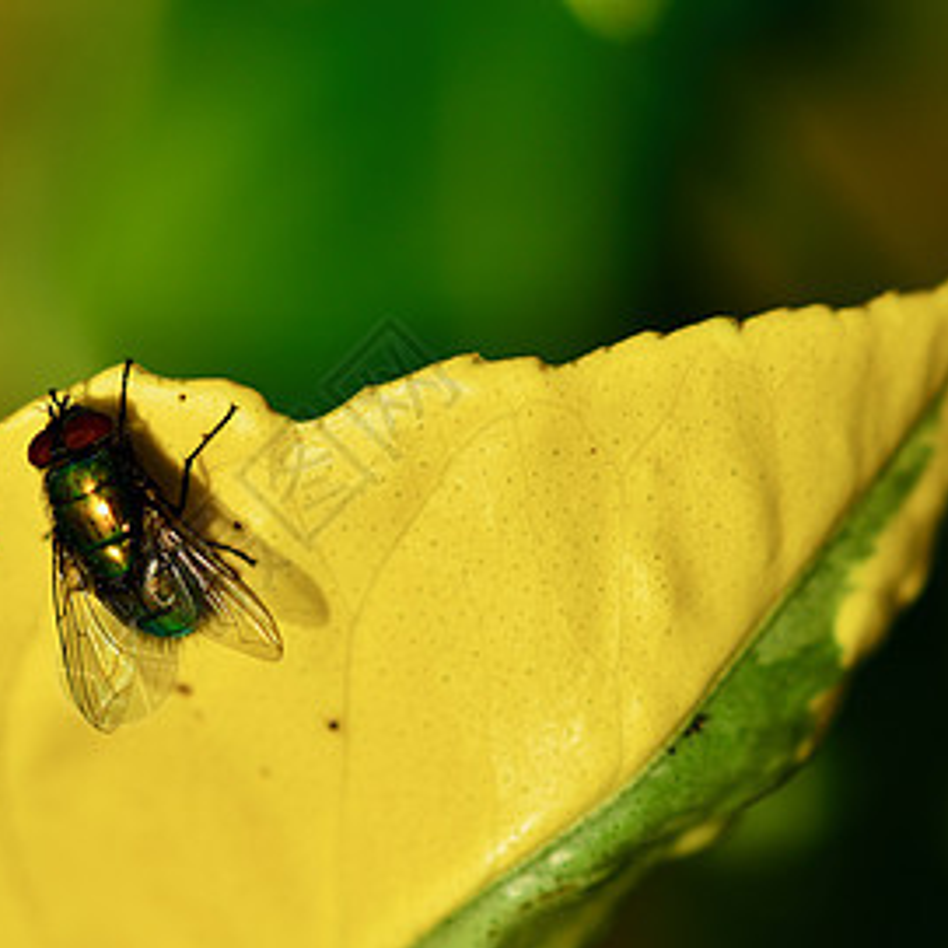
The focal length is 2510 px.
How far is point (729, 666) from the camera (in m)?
0.065
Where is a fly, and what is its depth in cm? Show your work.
Pixel: (131, 568)
Edges: (64, 397), (169, 690)
Size in pixels = sqrt((169 - 64)^2 + (690 - 397)^2) = 311 px
True size: about 1.0 cm
Distance from the camera = focal length * true size / size in pixels = 2510 * 1.0 / 311 = 8.1 cm
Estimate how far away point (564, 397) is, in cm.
6.2
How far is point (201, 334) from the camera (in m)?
0.073
